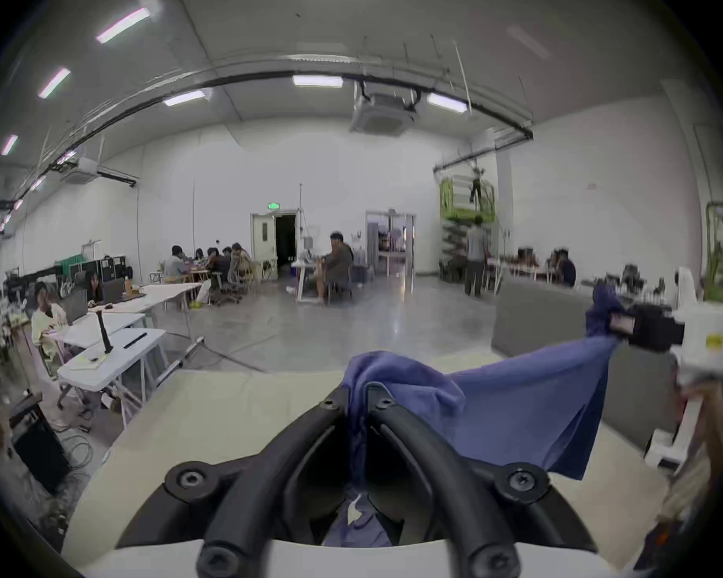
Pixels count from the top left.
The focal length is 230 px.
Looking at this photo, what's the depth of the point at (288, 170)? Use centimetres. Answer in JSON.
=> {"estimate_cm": 595.7}
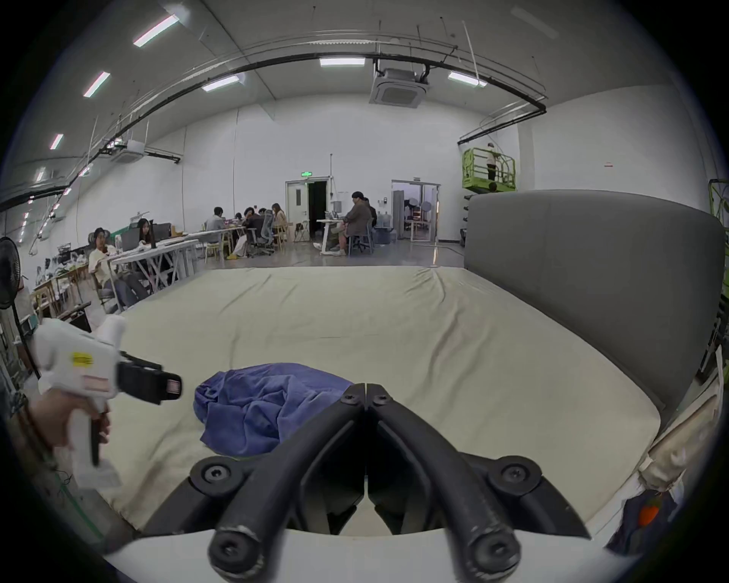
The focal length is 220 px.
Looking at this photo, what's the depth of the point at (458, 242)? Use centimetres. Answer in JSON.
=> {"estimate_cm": 730.2}
